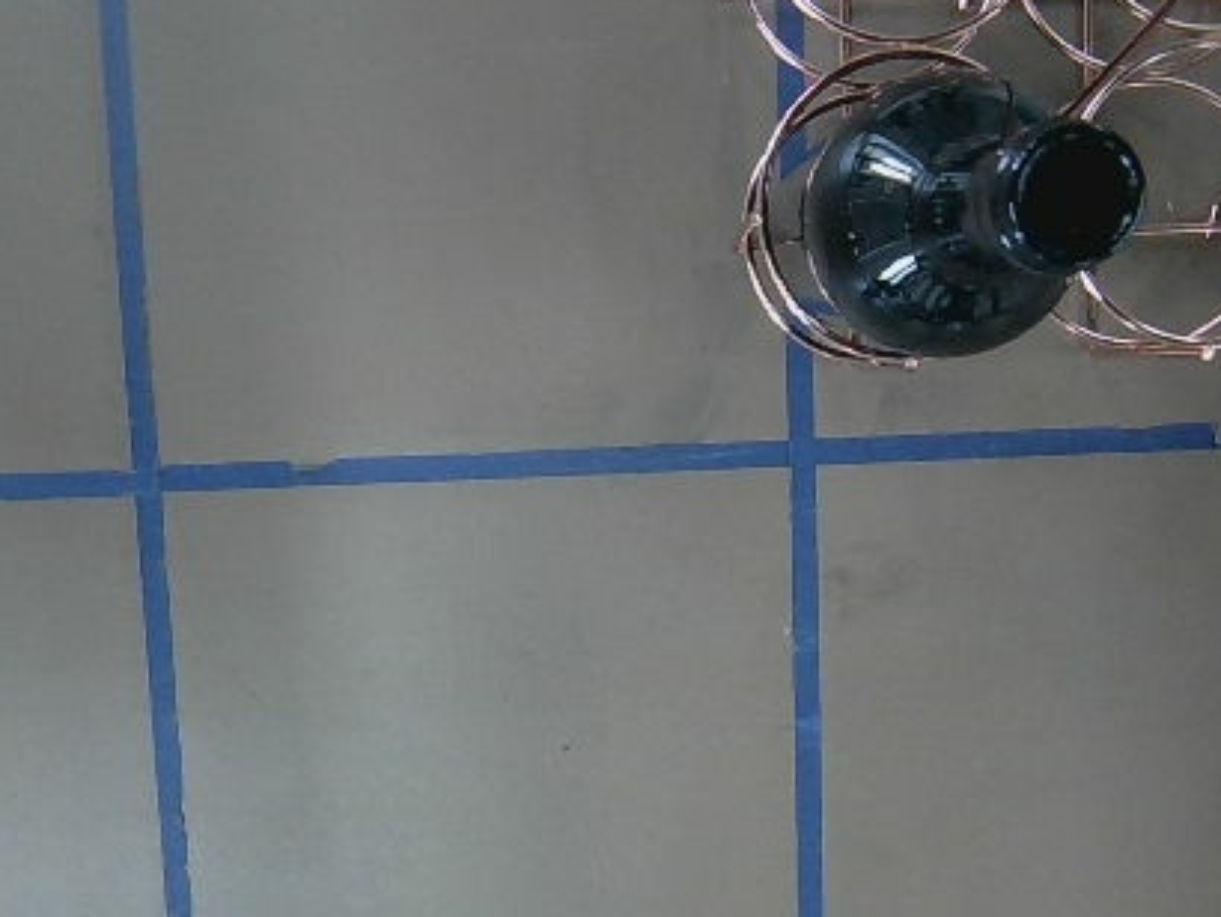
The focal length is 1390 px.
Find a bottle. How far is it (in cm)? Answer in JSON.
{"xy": [951, 203], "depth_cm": 31.1}
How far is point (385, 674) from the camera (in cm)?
52.9
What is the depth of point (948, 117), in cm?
33.6
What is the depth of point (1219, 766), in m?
0.532
